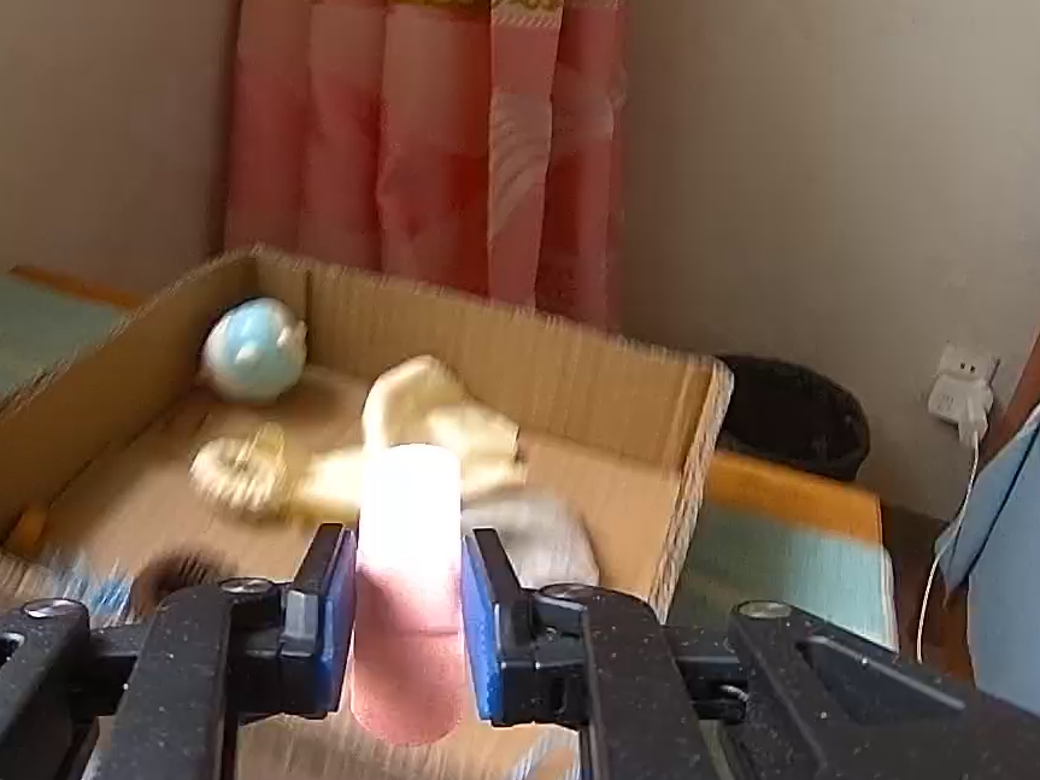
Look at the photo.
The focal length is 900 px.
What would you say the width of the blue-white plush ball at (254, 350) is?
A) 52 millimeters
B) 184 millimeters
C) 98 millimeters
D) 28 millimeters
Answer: A
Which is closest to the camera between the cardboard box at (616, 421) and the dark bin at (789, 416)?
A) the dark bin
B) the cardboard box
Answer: B
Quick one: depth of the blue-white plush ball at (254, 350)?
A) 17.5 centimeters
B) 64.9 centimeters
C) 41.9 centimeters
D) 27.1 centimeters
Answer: C
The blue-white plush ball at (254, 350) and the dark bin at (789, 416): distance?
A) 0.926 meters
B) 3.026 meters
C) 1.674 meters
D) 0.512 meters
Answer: A
